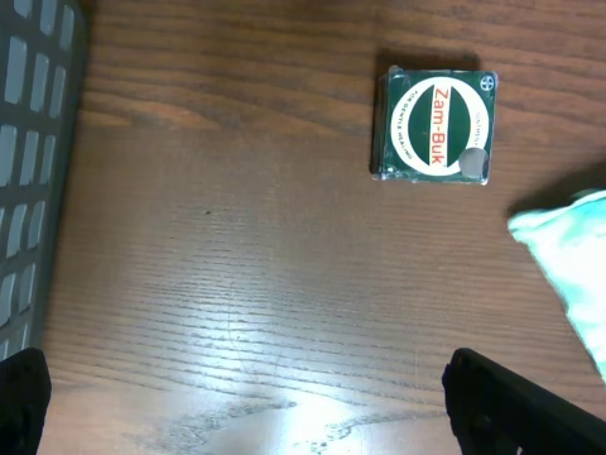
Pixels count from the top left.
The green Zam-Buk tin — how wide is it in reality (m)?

0.065

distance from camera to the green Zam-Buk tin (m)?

0.233

